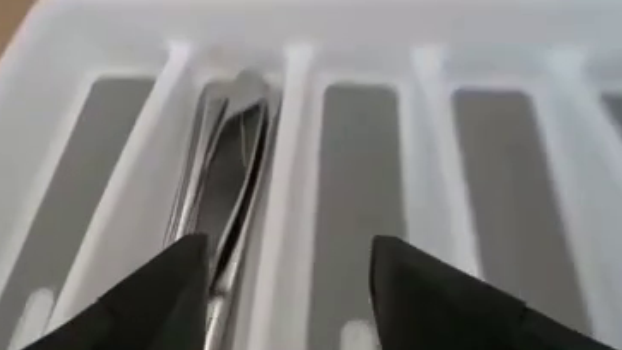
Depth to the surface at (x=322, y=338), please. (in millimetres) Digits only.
197
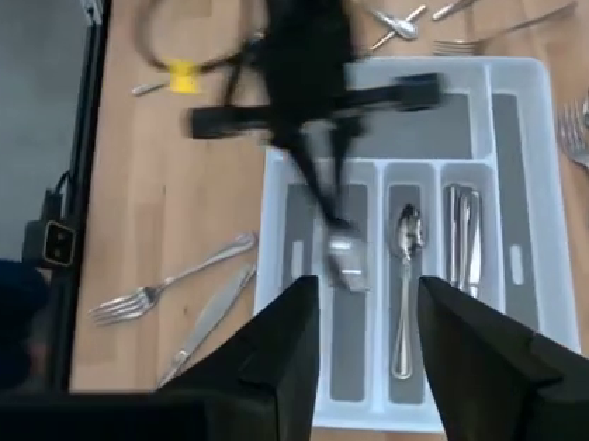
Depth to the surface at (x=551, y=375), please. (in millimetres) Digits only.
59
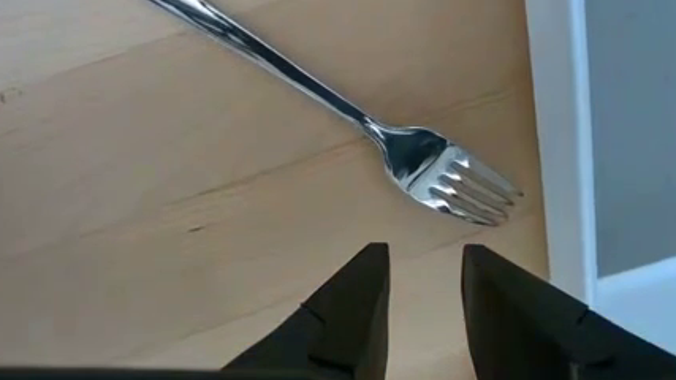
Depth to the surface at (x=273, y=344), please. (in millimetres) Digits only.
64
